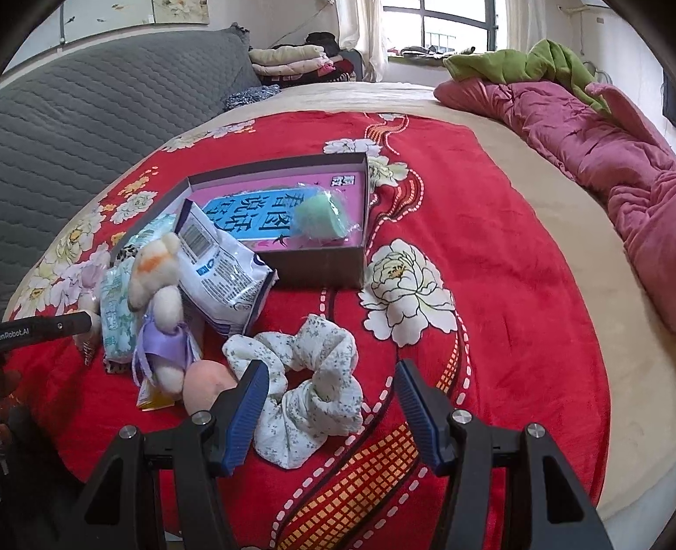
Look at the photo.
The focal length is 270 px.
[request] Pixel (463, 311) from pixel (539, 192), distance? [mm] Reply in plain English.
[reply] approx 343 millimetres
[request] Check whether the distance from the camera to pixel (539, 192) exceeds 200 millimetres. Write 1 for yes and 0 for no.
[reply] 1
[request] Looking at this photo, what's the depth of pixel (177, 188)? [mm] Reply in plain English.
[reply] Depth: 368 millimetres.
[request] If you measured straight from pixel (267, 82) to pixel (259, 288) with a ruler, what would you get? [mm] Reply in plain English.
[reply] I get 1986 millimetres.
